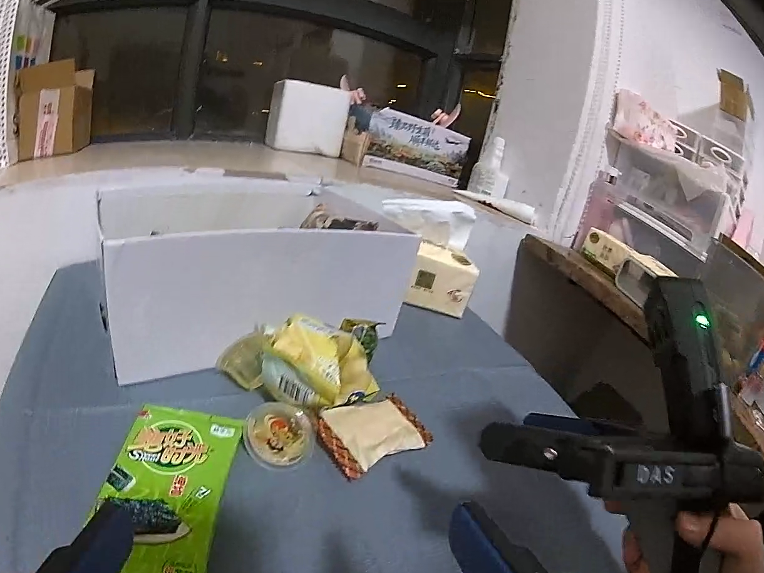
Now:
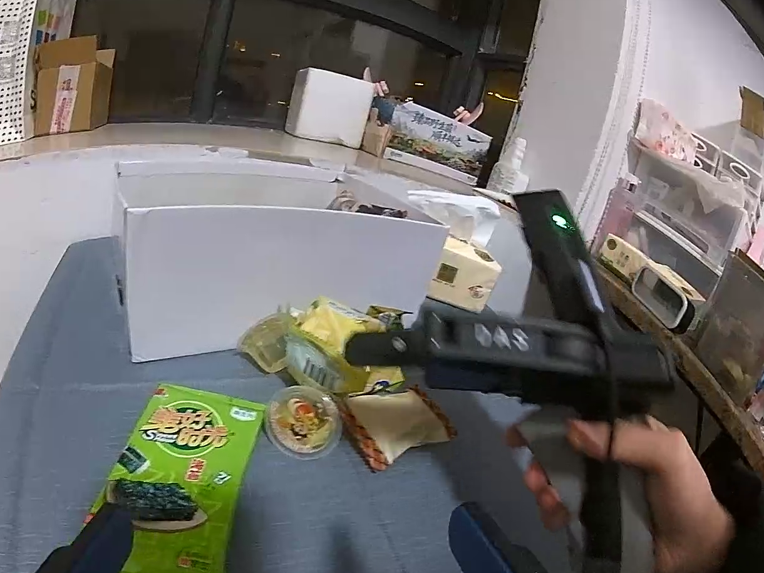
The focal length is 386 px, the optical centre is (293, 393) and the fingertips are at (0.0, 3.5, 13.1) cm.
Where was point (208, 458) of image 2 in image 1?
[190, 474]
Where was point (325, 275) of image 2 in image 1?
[299, 291]
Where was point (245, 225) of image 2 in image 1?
[215, 250]
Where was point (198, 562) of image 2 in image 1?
[182, 571]
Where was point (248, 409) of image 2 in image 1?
[227, 426]
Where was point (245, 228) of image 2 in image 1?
[215, 253]
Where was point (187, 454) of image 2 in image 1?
[170, 472]
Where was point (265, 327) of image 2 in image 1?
[243, 346]
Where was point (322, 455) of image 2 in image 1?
[299, 466]
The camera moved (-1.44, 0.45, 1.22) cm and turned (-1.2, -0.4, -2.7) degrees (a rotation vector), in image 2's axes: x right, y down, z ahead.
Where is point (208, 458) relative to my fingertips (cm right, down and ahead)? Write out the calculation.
Match in image 1: (190, 474)
Lens distortion: too large to triangulate
Depth: about 21.0 cm
Right of the camera = (x - centre x) * depth / focal length = (208 - 293) * 21.0 / 386 = -4.6 cm
Down from the camera = (y - centre y) * depth / focal length = (458 - 393) * 21.0 / 386 = 3.5 cm
From the fingertips = (right, down, depth) - fingertips = (-4.6, 3.5, 21.0) - (0.0, 3.5, 13.1) = (-4.6, 0.0, 7.9) cm
Between the fingers? no
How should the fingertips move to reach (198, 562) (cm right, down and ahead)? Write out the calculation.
Match in image 1: (182, 571)
Lens distortion: too large to triangulate
Depth: about 16.2 cm
Right of the camera: about -4.4 cm
Down from the camera: about 7.7 cm
From the fingertips = (right, down, depth) - fingertips = (-4.4, 7.7, 16.2) - (0.0, 3.5, 13.1) = (-4.4, 4.2, 3.1) cm
Between the fingers? no
